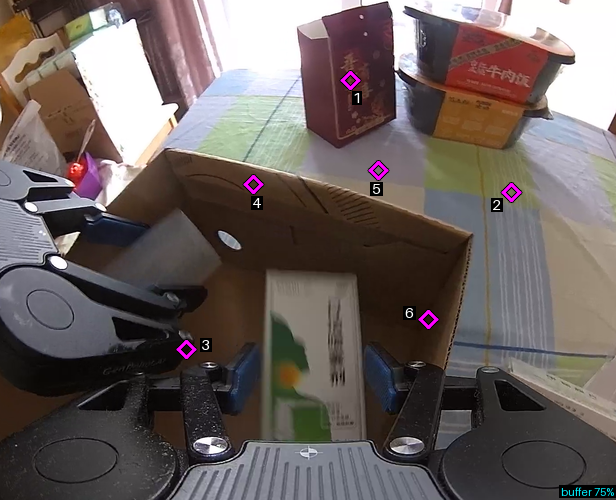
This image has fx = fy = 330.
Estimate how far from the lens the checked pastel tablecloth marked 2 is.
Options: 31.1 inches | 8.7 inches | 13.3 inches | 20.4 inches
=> 13.3 inches
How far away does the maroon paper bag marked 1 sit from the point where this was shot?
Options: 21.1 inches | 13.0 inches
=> 13.0 inches
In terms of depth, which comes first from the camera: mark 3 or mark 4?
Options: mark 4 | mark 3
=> mark 3
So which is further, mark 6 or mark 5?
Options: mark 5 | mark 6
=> mark 5
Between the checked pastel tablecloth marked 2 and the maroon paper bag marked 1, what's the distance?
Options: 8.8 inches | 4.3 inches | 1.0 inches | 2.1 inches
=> 8.8 inches
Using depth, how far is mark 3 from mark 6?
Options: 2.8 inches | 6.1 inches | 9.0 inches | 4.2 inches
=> 6.1 inches
